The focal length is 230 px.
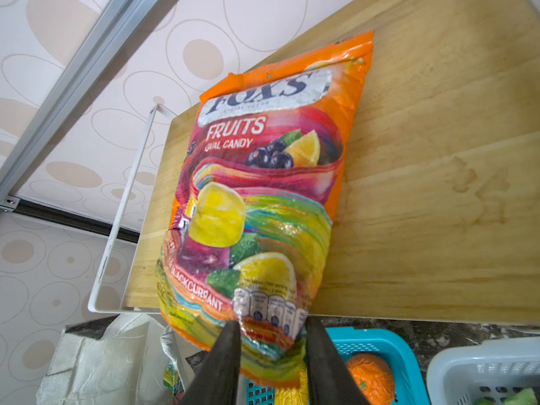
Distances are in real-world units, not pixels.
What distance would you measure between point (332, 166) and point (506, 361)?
282 mm

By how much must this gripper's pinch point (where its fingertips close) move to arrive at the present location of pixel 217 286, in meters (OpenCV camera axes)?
(-0.023, -0.015, 0.004)

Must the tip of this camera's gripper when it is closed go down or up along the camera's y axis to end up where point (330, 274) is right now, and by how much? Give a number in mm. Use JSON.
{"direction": "up", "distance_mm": 18}

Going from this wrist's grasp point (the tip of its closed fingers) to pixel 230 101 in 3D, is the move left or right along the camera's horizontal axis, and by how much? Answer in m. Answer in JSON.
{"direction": "left", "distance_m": 0.025}

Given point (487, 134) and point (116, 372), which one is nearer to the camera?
point (487, 134)

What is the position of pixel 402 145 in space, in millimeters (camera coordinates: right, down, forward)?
(64, -26, 108)

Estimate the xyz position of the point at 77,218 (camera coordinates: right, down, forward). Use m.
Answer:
(-0.593, 0.046, 0.705)

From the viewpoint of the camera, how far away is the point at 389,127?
11.5 centimetres

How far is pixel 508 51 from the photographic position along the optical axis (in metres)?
0.10

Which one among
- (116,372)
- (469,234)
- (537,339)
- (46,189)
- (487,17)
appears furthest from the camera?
(46,189)

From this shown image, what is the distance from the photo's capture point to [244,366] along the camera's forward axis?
0.279 feet

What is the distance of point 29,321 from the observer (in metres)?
0.58

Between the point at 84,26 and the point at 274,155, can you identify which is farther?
the point at 84,26

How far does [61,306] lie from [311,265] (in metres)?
0.85

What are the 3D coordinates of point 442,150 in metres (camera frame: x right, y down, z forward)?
(0.075, -0.021, 0.097)

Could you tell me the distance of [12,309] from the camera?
566mm

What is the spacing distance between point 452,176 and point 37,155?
0.64m

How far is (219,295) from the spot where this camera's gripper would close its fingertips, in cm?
2.5

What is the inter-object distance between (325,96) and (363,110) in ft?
0.11

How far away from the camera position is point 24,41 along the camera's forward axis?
298 mm

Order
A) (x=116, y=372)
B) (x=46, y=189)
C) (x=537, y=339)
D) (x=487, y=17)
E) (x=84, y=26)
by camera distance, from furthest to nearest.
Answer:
(x=46, y=189) → (x=116, y=372) → (x=84, y=26) → (x=537, y=339) → (x=487, y=17)

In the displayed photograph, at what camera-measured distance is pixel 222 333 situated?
0.08m

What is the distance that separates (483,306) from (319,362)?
0.191ft

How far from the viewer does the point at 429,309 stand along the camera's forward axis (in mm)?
83

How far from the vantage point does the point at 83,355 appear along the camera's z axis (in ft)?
1.19

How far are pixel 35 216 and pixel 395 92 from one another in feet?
2.90

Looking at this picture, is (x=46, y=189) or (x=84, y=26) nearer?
(x=84, y=26)
